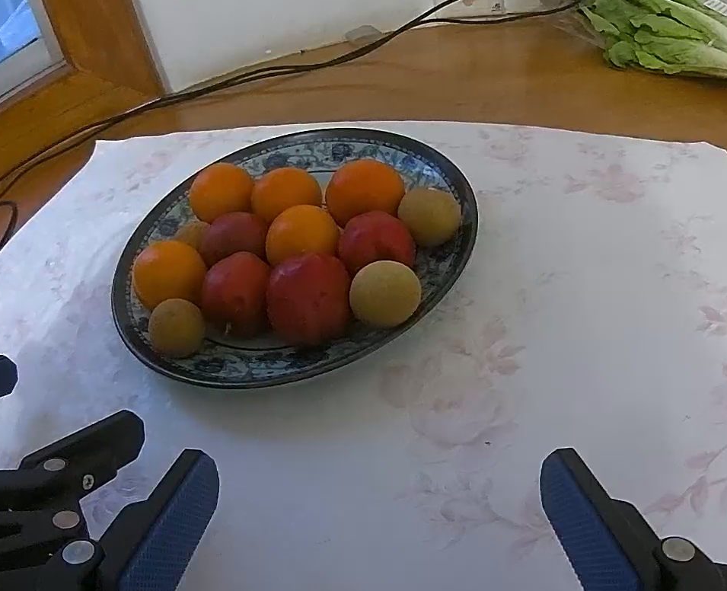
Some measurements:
- Need to know the nearer one: the spot at pixel x=363, y=313 or the spot at pixel x=278, y=91.
- the spot at pixel x=363, y=313
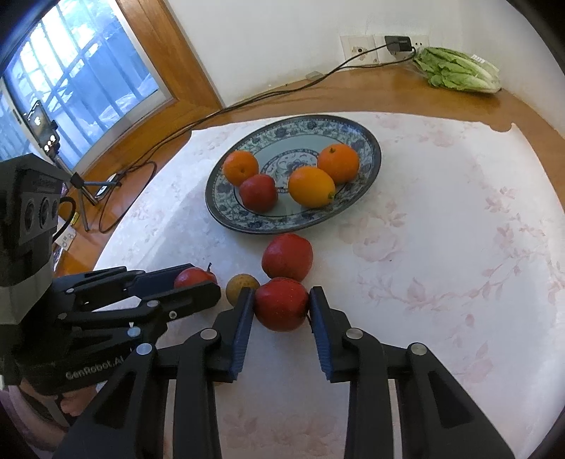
- Need to know the nearer one: the spot at pixel x=140, y=373 or the spot at pixel x=209, y=288.
- the spot at pixel x=140, y=373
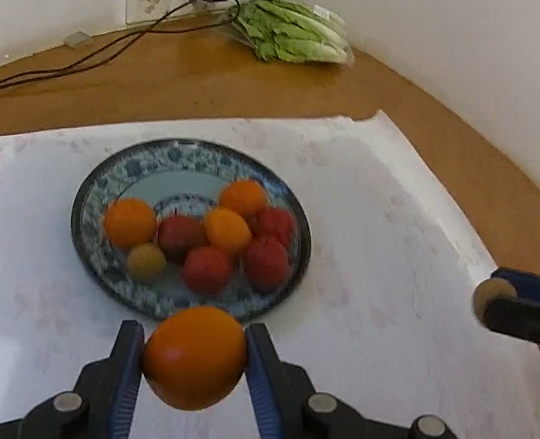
- Need to know the nearer one: the spot at pixel x=304, y=392 or the spot at pixel x=473, y=214.
- the spot at pixel x=304, y=392
